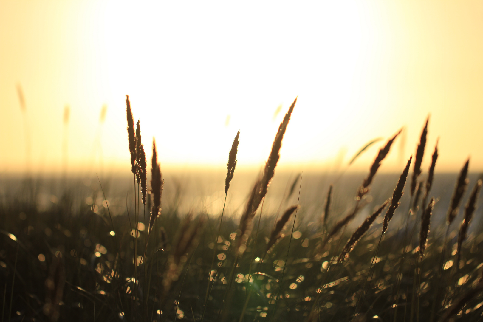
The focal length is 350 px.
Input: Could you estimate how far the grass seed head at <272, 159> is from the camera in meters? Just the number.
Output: 0.551
